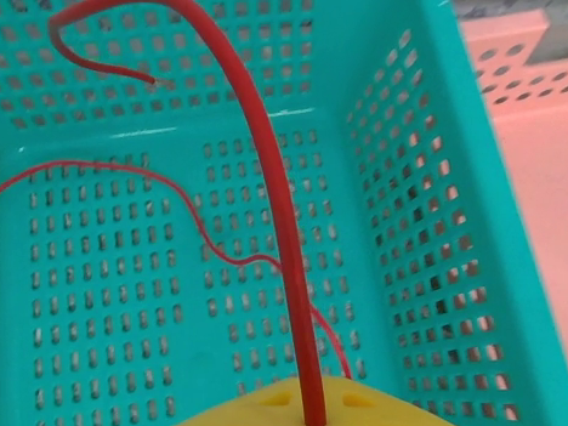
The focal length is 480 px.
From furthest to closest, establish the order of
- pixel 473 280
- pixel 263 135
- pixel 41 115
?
pixel 41 115 → pixel 473 280 → pixel 263 135

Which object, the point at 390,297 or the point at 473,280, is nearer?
the point at 473,280

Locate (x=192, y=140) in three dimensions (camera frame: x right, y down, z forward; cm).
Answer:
(-5.4, -4.3, 28.5)

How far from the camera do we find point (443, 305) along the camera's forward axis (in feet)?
0.672

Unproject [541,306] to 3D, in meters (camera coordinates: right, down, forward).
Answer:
(0.088, 0.032, 0.156)

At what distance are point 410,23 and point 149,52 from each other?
128 mm

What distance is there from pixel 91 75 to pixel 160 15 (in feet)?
0.172

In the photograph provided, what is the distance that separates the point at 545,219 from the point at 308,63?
0.165m

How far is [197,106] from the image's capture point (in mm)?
277

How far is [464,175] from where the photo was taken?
0.586 feet

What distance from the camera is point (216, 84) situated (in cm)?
26.8

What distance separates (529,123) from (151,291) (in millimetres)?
248

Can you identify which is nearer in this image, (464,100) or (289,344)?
(464,100)

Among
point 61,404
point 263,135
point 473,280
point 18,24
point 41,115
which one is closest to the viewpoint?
point 263,135

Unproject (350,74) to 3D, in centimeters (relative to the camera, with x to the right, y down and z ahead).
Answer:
(3.6, -7.4, 25.7)

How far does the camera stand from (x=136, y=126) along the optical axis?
28.1cm

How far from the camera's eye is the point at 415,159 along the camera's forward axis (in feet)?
0.692

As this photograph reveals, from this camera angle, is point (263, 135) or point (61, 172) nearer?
point (263, 135)

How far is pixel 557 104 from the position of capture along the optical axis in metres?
0.291

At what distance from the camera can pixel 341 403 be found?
0.254ft

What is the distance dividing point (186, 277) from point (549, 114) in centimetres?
24.3

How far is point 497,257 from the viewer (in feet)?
0.534
